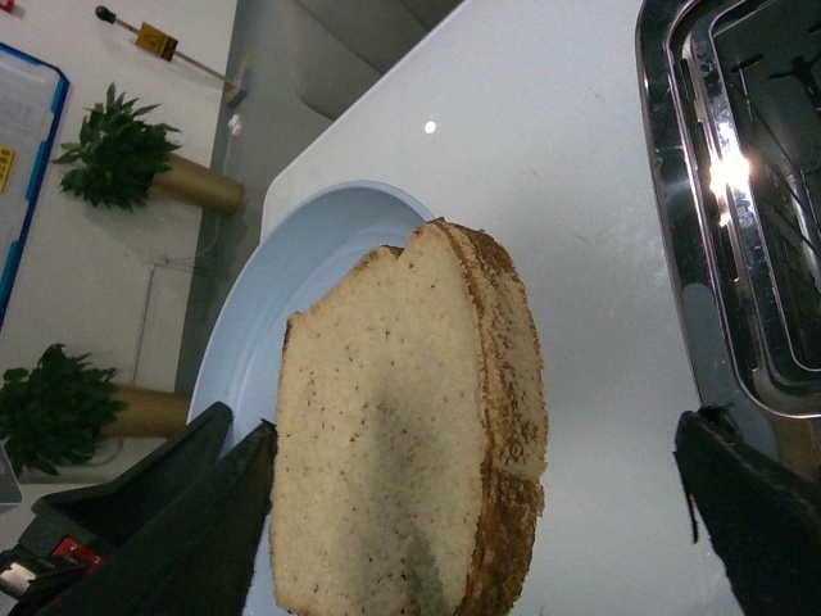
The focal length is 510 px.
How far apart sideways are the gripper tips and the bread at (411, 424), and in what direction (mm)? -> Best guess: 8 millimeters to the left.
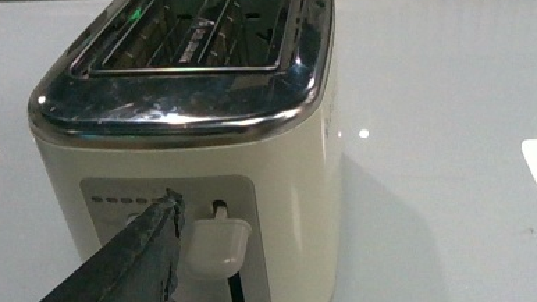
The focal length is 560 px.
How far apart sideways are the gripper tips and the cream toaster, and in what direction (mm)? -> Best guess: 74 millimeters to the left.
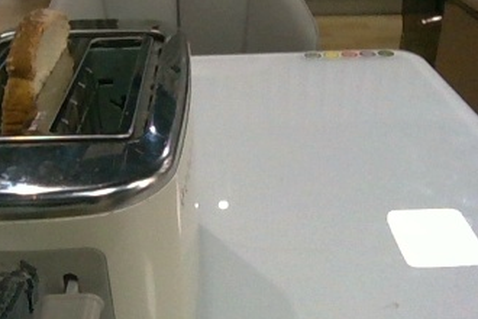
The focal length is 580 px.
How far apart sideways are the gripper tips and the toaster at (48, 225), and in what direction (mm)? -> Best guess: 75 millimeters to the left.
